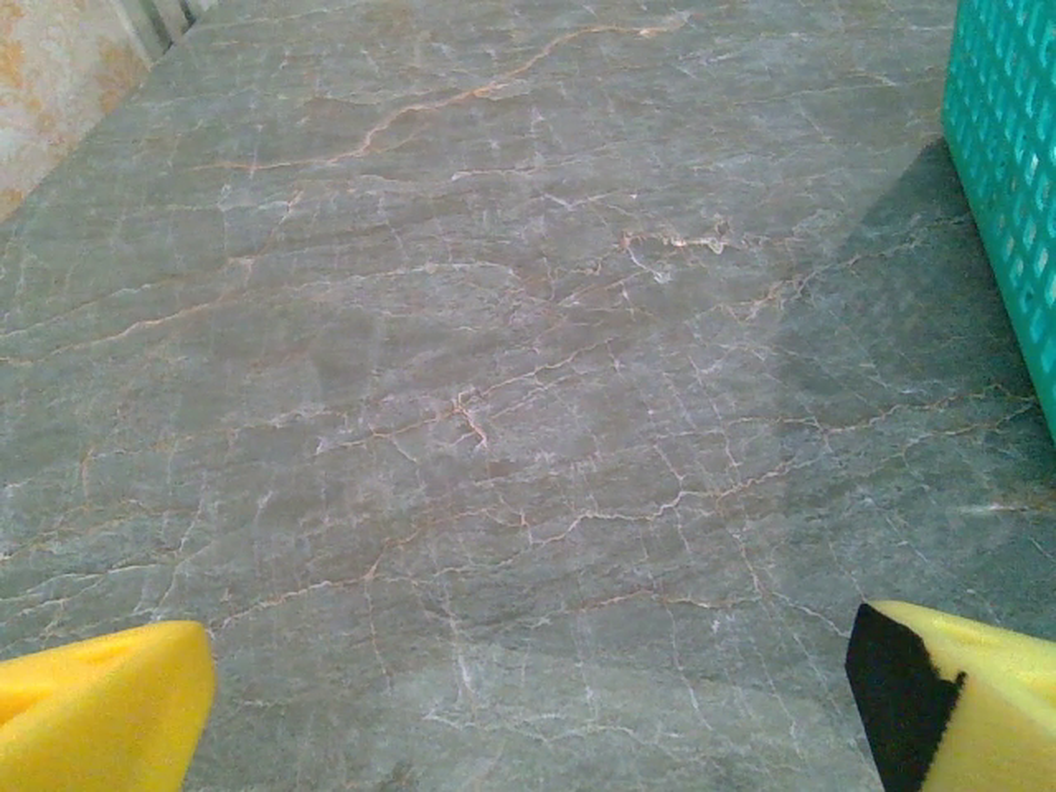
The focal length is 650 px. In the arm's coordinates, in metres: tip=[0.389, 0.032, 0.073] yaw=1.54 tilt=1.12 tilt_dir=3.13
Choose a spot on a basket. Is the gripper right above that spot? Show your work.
Basket: pixel (999, 106)
Spot straight below the gripper: (543, 729)
Error right in the picture: about 0.146 m
Error up in the picture: about 0.164 m
Picture right, in the arm's axes = (cos(yaw), sin(yaw)) = (cos(1.54), sin(1.54)) = (0.031, 1.000)
Picture up, in the arm's axes = (-sin(yaw), cos(yaw)) = (-1.000, 0.031)
Move = error right * picture right + error up * picture up = 0.146 * (0.031, 1.000) + 0.164 * (-1.000, 0.031) = (-0.159, 0.151) m
New position = tip + move = (0.389, 0.032) + (-0.159, 0.151) = (0.230, 0.183) m
Distance to move = sqrt((-0.159)^2 + 0.151^2) = 0.219 m
Lined up (within 0.02 m)? 0.219 >= 0.02, so no
